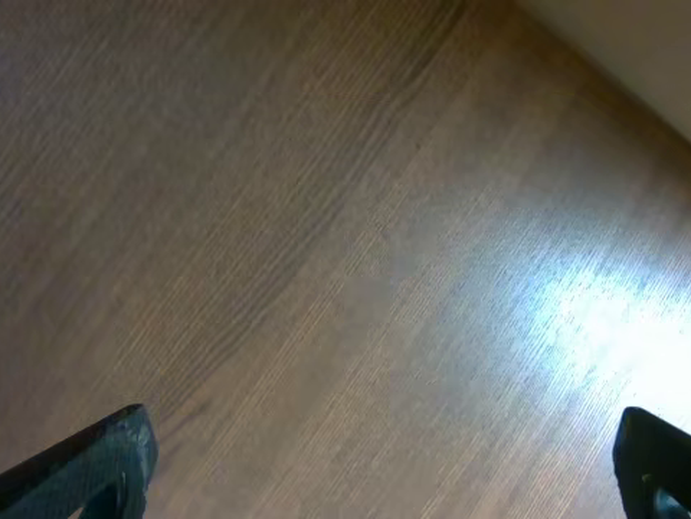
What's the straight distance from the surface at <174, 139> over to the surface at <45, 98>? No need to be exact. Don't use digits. eighty-five millimetres
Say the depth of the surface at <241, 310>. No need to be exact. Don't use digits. three hundred forty millimetres
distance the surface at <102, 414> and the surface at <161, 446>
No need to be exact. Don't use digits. forty-five millimetres
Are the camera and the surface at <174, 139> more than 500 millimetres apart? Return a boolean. false
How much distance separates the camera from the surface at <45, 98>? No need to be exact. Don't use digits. three hundred twenty-five millimetres
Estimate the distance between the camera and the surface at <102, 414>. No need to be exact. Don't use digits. three hundred thirty-six millimetres
